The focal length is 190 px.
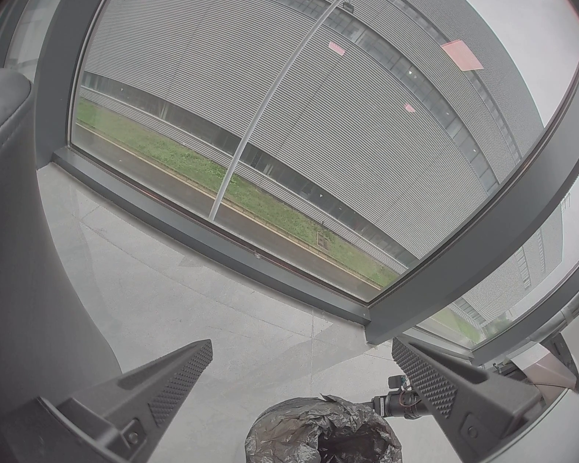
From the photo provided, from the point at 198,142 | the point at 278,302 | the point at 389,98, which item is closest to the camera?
the point at 389,98

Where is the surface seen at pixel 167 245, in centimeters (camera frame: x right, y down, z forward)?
(-36.3, 3.6, 51.7)

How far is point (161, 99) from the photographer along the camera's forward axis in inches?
15.82

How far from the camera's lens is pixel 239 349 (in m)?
0.415

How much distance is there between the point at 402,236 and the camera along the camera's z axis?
1.852 feet

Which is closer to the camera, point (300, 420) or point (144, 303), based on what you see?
point (300, 420)

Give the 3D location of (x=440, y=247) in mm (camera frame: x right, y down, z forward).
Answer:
(531, 47, 557)

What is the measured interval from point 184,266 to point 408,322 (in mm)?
739

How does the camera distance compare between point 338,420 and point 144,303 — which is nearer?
point 338,420

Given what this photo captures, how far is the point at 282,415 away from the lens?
0.580 feet

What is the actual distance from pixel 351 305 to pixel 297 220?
40.5 cm

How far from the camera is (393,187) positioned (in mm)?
484

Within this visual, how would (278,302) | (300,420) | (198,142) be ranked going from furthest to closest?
1. (278,302)
2. (198,142)
3. (300,420)

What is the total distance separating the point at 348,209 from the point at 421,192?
0.222m

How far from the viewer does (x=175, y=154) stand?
1.593 ft

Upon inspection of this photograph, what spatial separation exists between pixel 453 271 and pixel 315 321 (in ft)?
1.607

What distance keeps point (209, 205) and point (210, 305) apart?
0.296 metres

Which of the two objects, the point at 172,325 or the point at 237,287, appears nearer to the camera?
the point at 172,325

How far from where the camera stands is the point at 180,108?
0.417 m

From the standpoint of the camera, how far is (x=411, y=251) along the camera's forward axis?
58.9 cm

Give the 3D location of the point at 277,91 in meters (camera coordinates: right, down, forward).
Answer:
(-0.031, -0.324, 0.390)

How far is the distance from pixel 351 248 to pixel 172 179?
23.82 inches

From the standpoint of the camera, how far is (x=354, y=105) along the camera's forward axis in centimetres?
38.8
